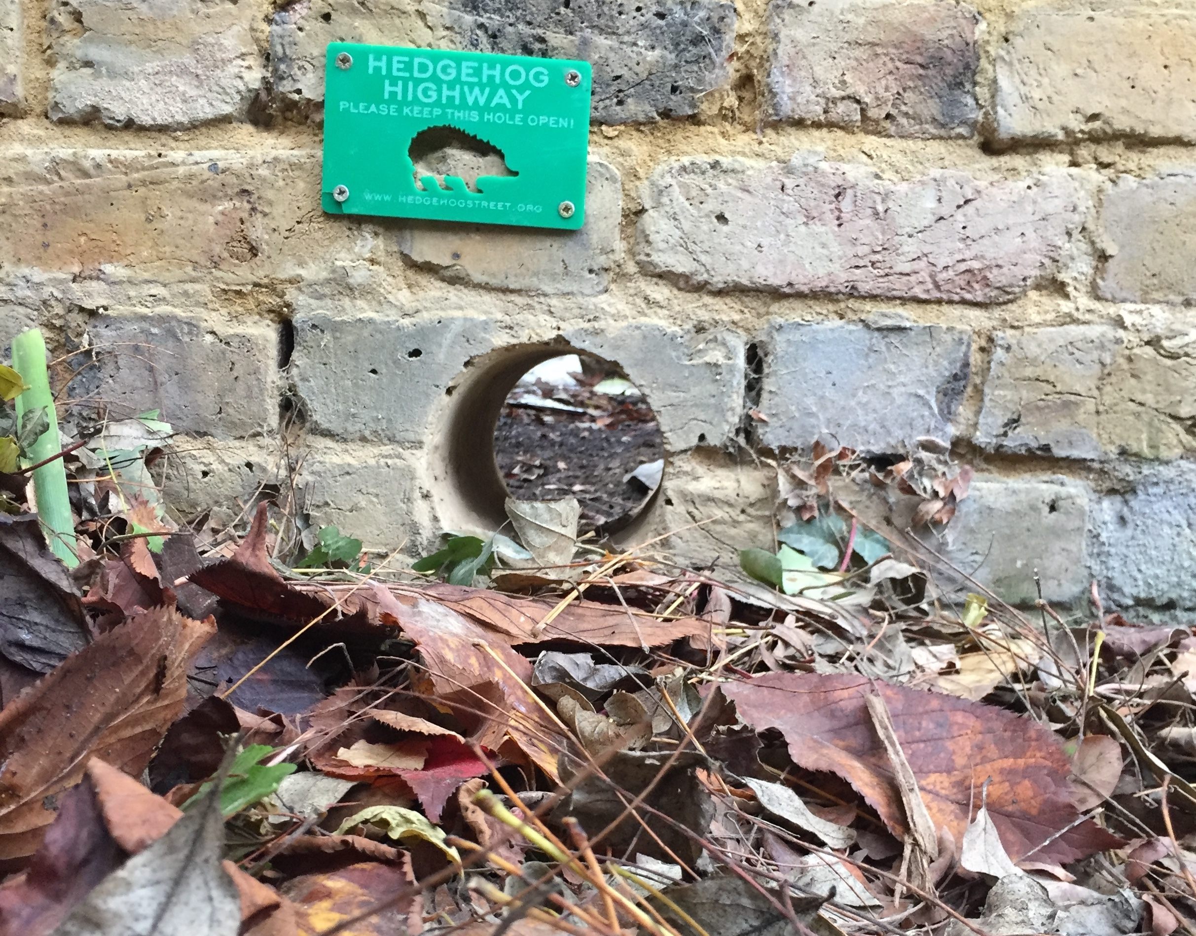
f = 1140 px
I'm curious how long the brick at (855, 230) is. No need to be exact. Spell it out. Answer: Twenty-two centimetres.
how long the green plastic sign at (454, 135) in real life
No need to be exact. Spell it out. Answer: Thirteen centimetres.
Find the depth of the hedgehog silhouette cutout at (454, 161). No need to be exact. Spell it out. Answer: Fifty-seven centimetres.
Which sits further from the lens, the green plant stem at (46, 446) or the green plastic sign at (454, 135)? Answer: The green plastic sign.
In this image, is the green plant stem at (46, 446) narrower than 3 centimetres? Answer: Yes.
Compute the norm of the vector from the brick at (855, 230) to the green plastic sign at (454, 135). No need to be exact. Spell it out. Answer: Twenty-one centimetres.
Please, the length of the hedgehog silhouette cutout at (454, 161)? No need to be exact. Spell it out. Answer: Six centimetres.
